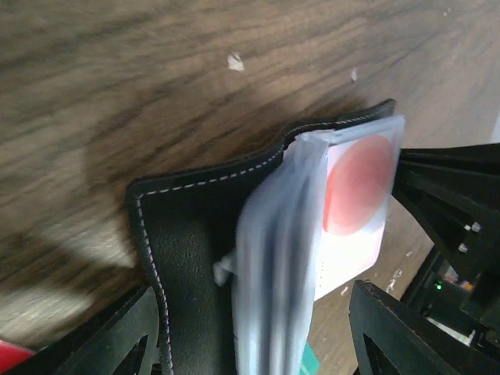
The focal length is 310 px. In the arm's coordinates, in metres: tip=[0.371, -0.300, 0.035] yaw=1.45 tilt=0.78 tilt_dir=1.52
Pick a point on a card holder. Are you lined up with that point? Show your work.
Card holder: at (183, 212)
Spot straight below the gripper: (245, 294)
Error right in the picture ≈ -0.013 m
Error up in the picture ≈ 0.029 m
Picture right, in the arm's axes = (cos(yaw), sin(yaw)) = (cos(1.45), sin(1.45)) = (0.121, 0.993)
Picture up, in the arm's axes = (-sin(yaw), cos(yaw)) = (-0.993, 0.121)
Move = error right × picture right + error up × picture up = -0.013 × (0.121, 0.993) + 0.029 × (-0.993, 0.121) = (-0.030, -0.009) m
New position = tip + move = (0.371, -0.300) + (-0.030, -0.009) = (0.341, -0.309) m
Length of the move = √((-0.030)² + (-0.009)²) = 0.031 m
Lined up (within 0.02 m)? 0.031 ≥ 0.02, so no
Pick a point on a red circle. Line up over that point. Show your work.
Red circle: at (360, 179)
Spot straight below the gripper: (245, 294)
Error right in the picture ≈ 0.073 m
Error up in the picture ≈ 0.019 m
Picture right, in the arm's axes = (cos(yaw), sin(yaw)) = (cos(1.45), sin(1.45)) = (0.121, 0.993)
Picture up, in the arm's axes = (-sin(yaw), cos(yaw)) = (-0.993, 0.121)
Move = error right × picture right + error up × picture up = 0.073 × (0.121, 0.993) + 0.019 × (-0.993, 0.121) = (-0.010, 0.075) m
New position = tip + move = (0.371, -0.300) + (-0.010, 0.075) = (0.361, -0.225) m
Length of the move = √((-0.010)² + 0.075²) = 0.076 m
Already lined up (within 0.02 m)? 0.076 ≥ 0.02, so no
